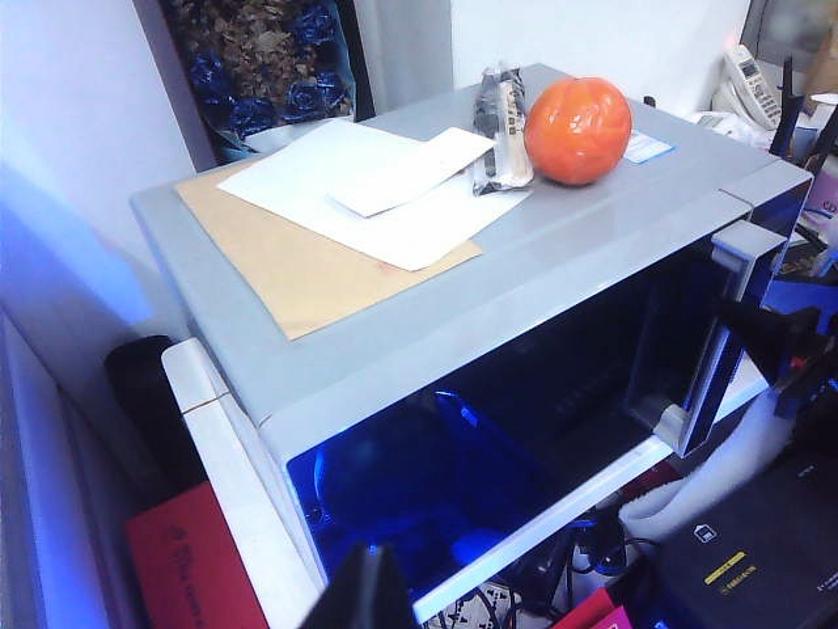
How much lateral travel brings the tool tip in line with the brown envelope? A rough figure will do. Left by 7 centimetres.
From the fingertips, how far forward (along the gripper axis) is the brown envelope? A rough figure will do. ~28 centimetres.
